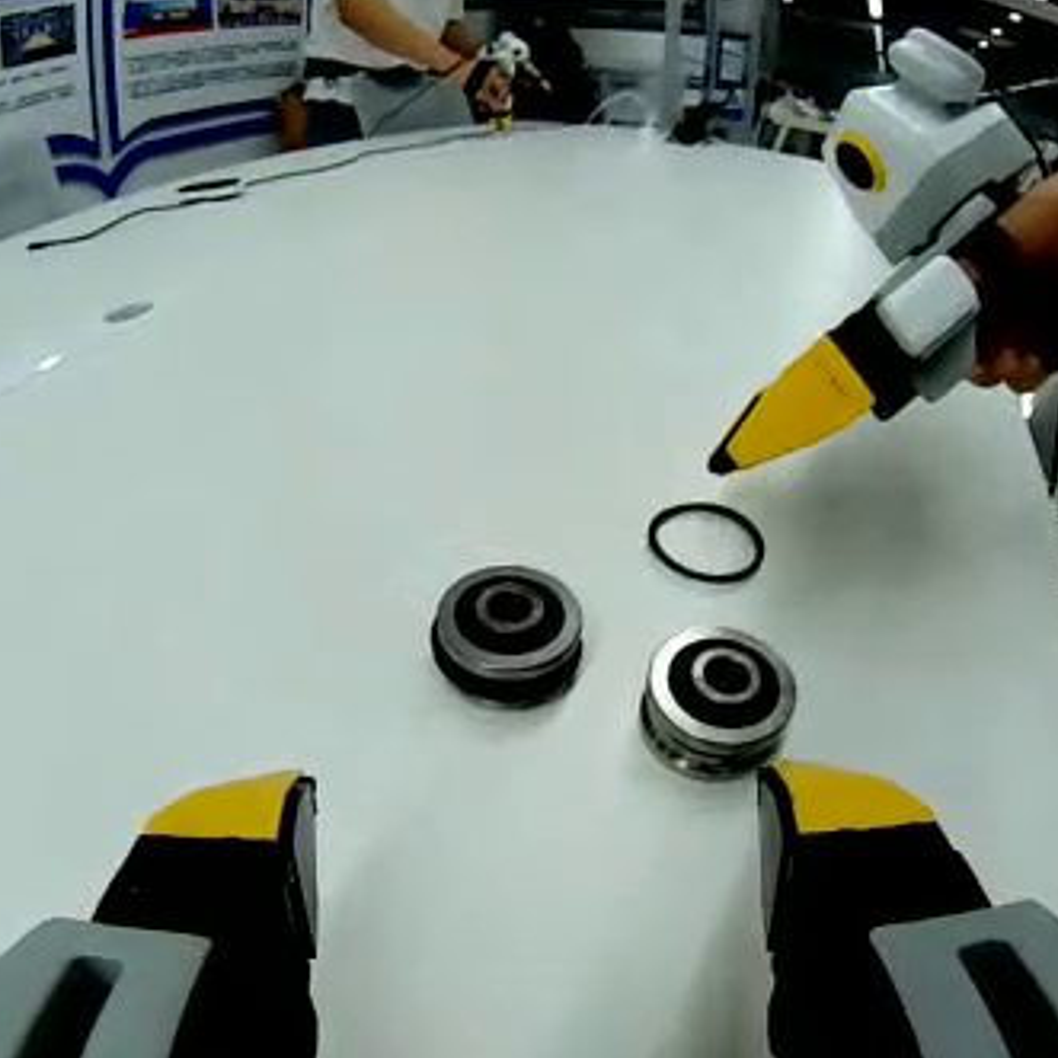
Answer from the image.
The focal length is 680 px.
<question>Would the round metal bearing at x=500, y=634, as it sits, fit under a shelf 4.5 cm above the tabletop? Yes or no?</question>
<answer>yes</answer>
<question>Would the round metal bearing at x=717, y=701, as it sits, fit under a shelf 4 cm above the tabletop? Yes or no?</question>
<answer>yes</answer>
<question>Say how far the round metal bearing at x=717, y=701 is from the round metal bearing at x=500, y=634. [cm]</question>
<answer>~6 cm</answer>
